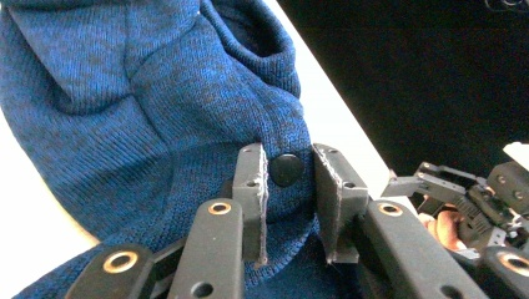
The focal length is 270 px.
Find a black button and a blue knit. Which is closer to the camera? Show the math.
Black button: pixel (287, 170), depth: about 10.9 cm
Blue knit: pixel (125, 125), depth: about 14.9 cm
Comparison: 10.9 < 14.9
Answer: black button
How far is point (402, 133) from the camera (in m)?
1.192
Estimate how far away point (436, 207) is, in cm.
30.5
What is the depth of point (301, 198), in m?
0.111
